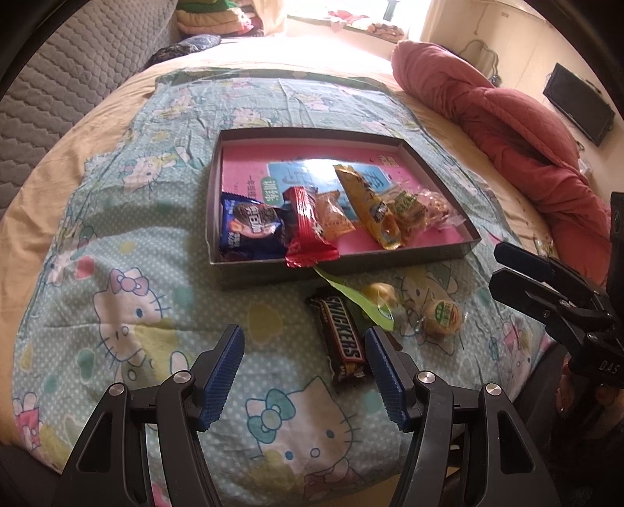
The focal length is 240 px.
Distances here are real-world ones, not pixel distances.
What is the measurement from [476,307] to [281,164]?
297 millimetres

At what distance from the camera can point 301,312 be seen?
19.2 centimetres

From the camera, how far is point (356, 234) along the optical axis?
244mm

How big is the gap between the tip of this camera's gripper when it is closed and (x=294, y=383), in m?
0.06

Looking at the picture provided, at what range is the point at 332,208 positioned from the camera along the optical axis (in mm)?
218

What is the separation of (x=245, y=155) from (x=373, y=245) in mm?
203

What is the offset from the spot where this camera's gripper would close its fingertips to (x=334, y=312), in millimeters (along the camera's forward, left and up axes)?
(53, -21, 0)

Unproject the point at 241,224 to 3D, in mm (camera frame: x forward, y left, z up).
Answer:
(195, 55, 36)

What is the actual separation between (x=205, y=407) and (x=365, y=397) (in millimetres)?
134

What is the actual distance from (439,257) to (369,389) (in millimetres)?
166

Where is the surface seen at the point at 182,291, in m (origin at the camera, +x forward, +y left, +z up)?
(0.173, 0.099, -0.019)

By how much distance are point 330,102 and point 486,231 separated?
0.42 metres

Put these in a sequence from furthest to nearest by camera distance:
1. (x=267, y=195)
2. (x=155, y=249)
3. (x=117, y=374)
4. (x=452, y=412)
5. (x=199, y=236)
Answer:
(x=267, y=195) → (x=199, y=236) → (x=155, y=249) → (x=117, y=374) → (x=452, y=412)

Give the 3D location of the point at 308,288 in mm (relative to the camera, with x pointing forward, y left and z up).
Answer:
(204, -1, -18)

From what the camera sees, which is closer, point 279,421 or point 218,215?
point 279,421

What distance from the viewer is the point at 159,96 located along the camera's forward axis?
37.2 centimetres

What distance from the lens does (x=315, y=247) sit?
18.0cm

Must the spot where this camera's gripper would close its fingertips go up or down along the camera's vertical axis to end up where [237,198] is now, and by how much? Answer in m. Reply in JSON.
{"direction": "up", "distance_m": 0.101}

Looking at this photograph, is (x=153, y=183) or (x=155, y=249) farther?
(x=153, y=183)

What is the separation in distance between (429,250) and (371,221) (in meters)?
0.07

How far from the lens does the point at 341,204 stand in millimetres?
265

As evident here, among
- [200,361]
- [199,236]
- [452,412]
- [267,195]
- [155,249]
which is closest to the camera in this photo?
[452,412]

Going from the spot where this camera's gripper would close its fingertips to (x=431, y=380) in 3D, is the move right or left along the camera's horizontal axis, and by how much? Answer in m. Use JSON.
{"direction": "right", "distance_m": 0.044}

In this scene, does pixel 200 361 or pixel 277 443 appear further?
pixel 277 443

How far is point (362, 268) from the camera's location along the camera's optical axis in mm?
217

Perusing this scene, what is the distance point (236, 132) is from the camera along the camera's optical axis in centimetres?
28.4

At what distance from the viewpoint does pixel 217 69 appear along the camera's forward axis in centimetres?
46.1
